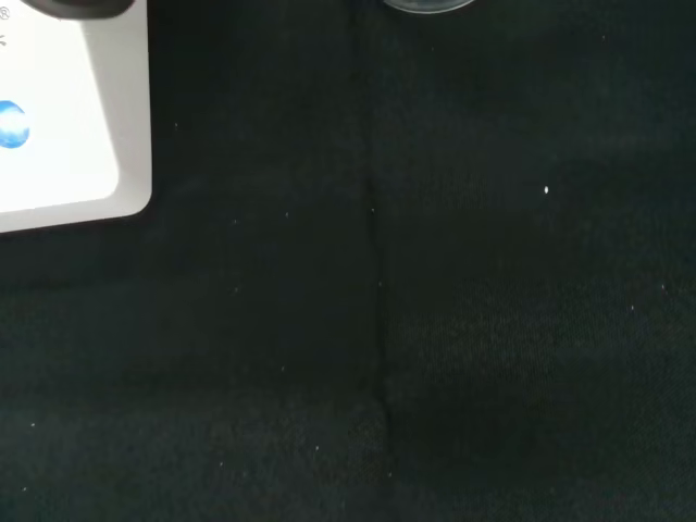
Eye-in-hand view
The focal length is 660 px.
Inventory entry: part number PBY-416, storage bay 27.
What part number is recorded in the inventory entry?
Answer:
The recorded part number is PBY-416.
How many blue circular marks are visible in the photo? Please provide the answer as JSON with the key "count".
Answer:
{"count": 1}
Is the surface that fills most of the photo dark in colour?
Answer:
Yes, it is dark.
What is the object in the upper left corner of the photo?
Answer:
It is part of a white and grey device with a rounded corner.
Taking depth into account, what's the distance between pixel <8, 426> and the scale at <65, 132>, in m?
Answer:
0.09
